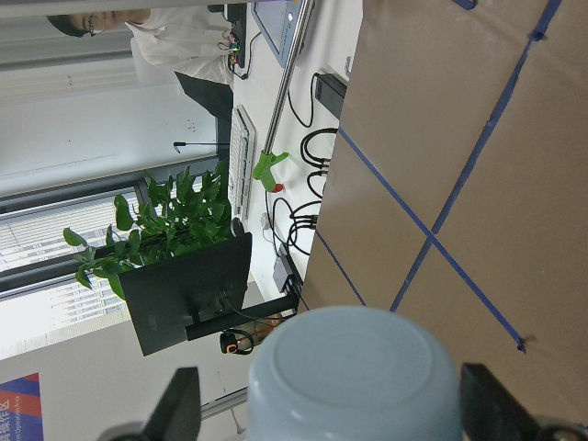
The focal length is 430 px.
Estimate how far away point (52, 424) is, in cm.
217.7
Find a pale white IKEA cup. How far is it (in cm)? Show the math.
Location: (340, 372)
Edge pixels: (250, 373), (456, 373)
Size in pixels = 456 - 250 = 206 px
Actual size ≈ 5.9 cm
Distance = focal length × actual size / size in pixels = 430 × 5.9 / 206 = 12.3 cm
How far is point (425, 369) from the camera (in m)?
0.118
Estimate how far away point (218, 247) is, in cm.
100.6
